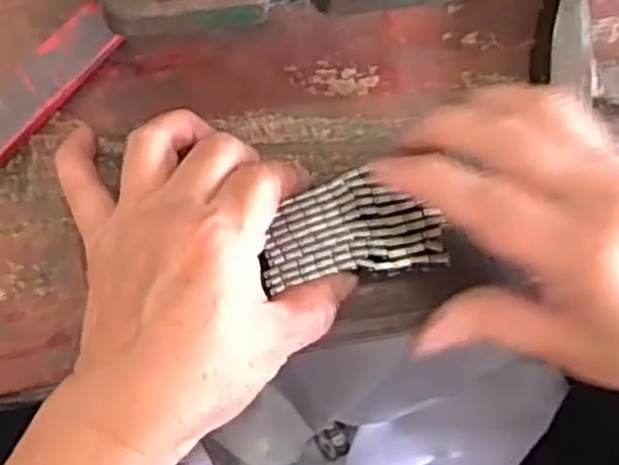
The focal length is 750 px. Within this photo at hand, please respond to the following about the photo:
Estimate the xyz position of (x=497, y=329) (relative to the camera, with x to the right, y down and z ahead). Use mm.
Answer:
(65, 34, 279)

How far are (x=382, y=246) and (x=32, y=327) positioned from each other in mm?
145

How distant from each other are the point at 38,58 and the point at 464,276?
0.199 m

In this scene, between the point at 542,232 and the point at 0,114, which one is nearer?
the point at 542,232

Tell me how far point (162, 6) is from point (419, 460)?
0.701 meters

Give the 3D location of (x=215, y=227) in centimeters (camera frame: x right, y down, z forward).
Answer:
(-3.2, -0.2, 24.9)

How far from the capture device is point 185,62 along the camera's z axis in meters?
0.330

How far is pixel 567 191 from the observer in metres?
0.258

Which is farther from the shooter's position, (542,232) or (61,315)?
(61,315)

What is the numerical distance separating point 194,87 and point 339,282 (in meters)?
0.108

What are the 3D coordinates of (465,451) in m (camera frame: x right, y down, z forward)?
(0.156, 0.224, 0.806)

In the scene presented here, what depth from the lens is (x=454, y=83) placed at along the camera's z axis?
1.130ft

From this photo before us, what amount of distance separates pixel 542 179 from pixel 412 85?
0.098 meters

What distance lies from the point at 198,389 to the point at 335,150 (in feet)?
0.423

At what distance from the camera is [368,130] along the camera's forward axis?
0.332 m

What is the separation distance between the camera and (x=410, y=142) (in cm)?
27.6

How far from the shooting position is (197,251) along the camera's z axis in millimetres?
248

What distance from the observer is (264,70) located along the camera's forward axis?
0.331 metres

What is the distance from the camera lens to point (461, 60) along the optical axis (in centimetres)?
34.7

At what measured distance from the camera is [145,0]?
243mm
